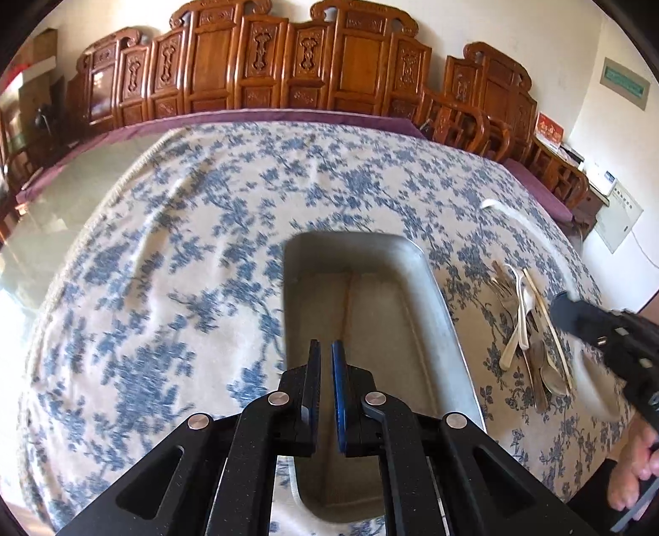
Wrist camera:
### How far away does the point at <360, 460> sit from the point where this was shot? Use a full sentence.
The camera is separated from the point at <360, 460> by 14.6cm.

### What distance is the point at <367, 61> from the camera at? Use a full sentence.
The camera is separated from the point at <367, 61> by 93.7cm.

### Which sits further from the lens, the point at <346, 316> or the point at <380, 108>? Use a full sentence.
Of the point at <380, 108> and the point at <346, 316>, the camera is farther from the point at <380, 108>.

### What is the distance between the camera and the point at <447, 289>? Use a full sentence.
The depth of the point at <447, 289> is 26.8cm.

### Work out how far the point at <360, 460> is from the point at <248, 334>. Use a full sentence.
The 3D distance between the point at <360, 460> and the point at <248, 334> comes to 13.4cm.

### If you stretched a string from the point at <380, 108> straight to the point at <458, 416>, how long would it be? Tell me briefly.
Straight-line distance, the point at <380, 108> to the point at <458, 416>: 133.1cm.

### For this image, is the point at <458, 416> less than 3cm away from the camera? (yes/no)
No.

### How far does the camera sit from the point at <248, 334>? Use a full sentence.
From the viewpoint of this photo, the point at <248, 334> is 20.3cm away.

